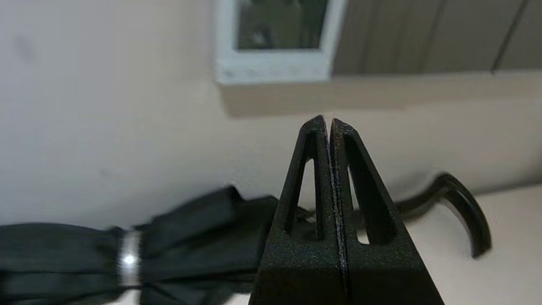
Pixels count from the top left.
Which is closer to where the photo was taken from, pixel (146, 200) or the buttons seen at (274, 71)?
the buttons seen at (274, 71)

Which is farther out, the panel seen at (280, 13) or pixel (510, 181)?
pixel (510, 181)

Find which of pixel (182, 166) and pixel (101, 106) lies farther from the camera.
pixel (182, 166)

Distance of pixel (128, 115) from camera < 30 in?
yes

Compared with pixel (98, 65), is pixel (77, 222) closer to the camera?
no

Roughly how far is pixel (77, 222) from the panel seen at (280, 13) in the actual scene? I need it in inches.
9.7 in

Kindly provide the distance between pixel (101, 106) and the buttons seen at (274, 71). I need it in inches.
4.9 in

